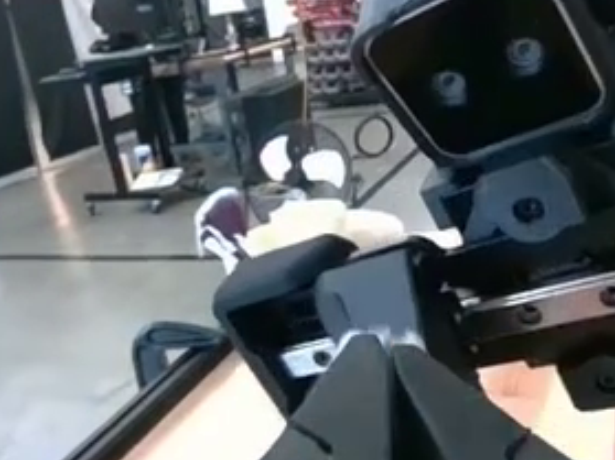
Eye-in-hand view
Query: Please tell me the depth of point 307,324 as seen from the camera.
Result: 19.4 cm
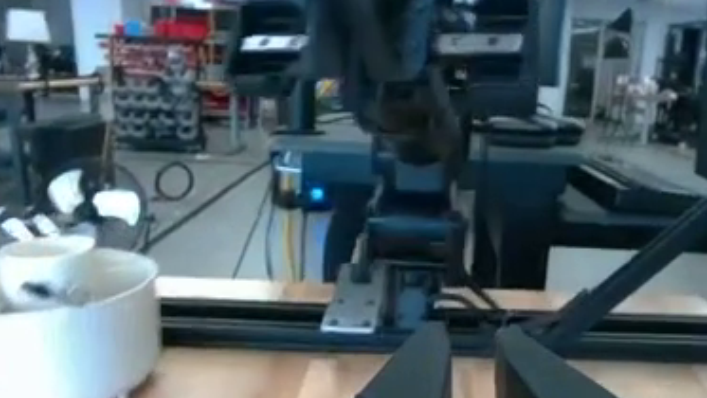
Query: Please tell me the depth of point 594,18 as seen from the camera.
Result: 436.3 cm
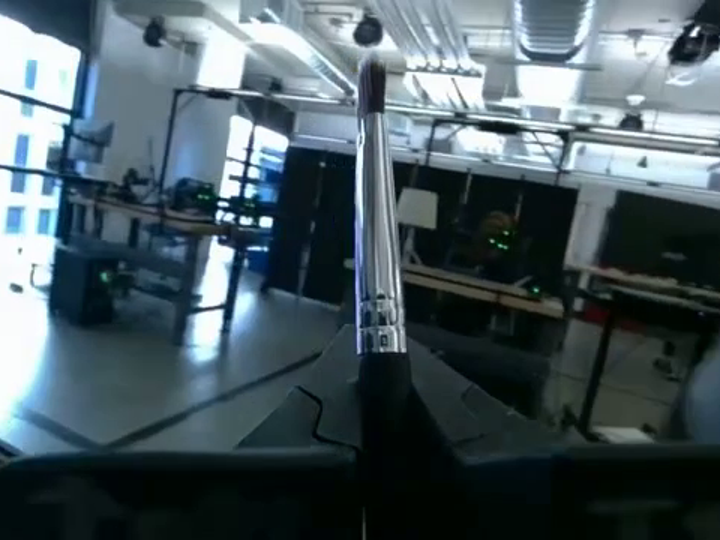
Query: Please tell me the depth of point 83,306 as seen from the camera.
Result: 313.2 cm
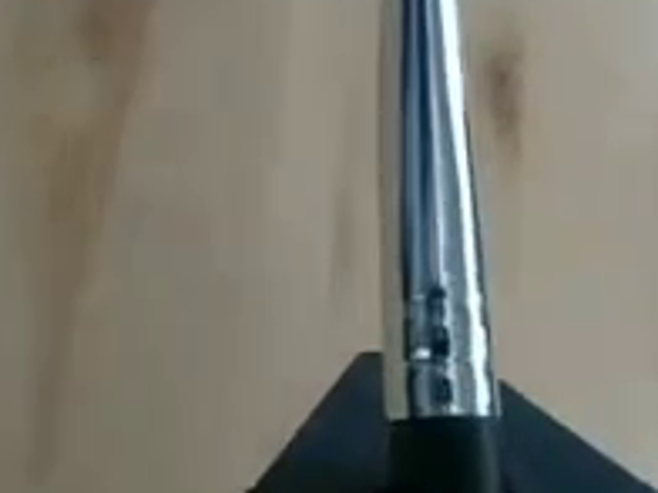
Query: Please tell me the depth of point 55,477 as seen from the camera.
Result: 13.6 cm
